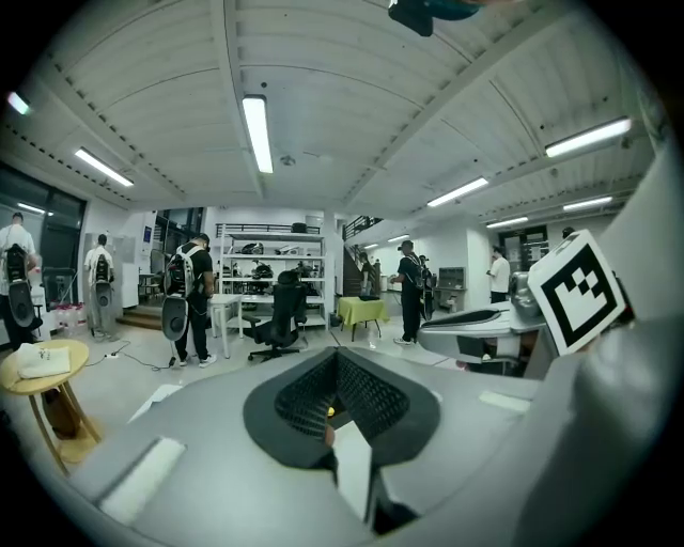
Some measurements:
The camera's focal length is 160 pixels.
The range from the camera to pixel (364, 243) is 6.1 metres.
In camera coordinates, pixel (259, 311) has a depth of 3.2 metres.
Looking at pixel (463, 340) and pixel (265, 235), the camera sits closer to pixel (463, 340).
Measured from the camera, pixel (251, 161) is 1.9 metres away.
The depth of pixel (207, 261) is 1.5 metres.
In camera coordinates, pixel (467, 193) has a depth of 2.6 metres.
